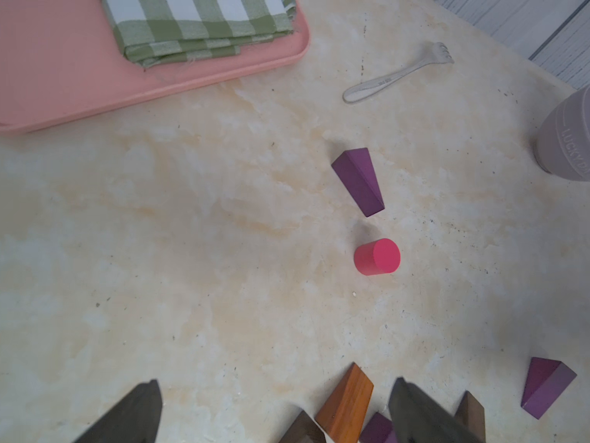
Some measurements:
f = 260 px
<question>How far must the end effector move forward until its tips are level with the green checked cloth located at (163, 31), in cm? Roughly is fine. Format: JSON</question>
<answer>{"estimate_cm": 21}</answer>
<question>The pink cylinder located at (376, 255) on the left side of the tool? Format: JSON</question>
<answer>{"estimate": false}</answer>
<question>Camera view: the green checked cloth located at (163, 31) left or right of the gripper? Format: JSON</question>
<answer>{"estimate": "left"}</answer>
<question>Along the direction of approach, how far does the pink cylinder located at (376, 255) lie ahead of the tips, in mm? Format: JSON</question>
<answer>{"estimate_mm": 138}</answer>
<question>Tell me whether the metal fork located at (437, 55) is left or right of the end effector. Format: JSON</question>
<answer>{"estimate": "right"}</answer>
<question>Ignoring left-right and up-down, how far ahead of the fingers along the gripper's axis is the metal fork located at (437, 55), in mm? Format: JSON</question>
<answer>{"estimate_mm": 328}</answer>
